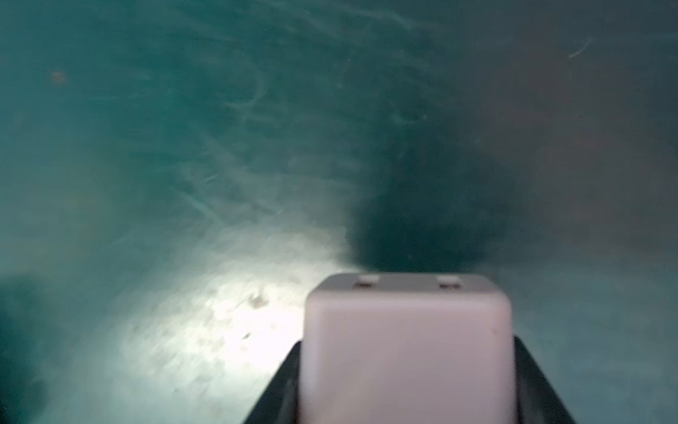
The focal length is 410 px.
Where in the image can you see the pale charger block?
(408,395)

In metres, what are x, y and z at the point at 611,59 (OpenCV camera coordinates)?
(0.069, -0.036, 0.090)

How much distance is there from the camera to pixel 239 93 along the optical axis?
4.33 inches

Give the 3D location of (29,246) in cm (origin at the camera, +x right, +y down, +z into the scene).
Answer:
(-8.9, 0.8, 13.6)

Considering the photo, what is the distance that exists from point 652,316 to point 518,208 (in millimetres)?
49

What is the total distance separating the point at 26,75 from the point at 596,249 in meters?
0.162

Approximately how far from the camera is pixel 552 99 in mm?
95

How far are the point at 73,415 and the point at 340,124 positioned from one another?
123 millimetres

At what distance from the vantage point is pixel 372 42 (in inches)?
3.91

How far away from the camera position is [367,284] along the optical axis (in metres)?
0.086

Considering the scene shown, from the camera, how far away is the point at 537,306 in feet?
0.374

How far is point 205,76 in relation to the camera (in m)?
0.110

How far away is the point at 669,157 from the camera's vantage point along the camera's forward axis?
0.309ft

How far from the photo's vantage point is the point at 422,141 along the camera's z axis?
0.105 metres

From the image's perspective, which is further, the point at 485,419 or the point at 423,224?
the point at 423,224

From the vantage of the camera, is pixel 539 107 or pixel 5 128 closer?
pixel 539 107

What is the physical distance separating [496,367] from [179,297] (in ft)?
0.311
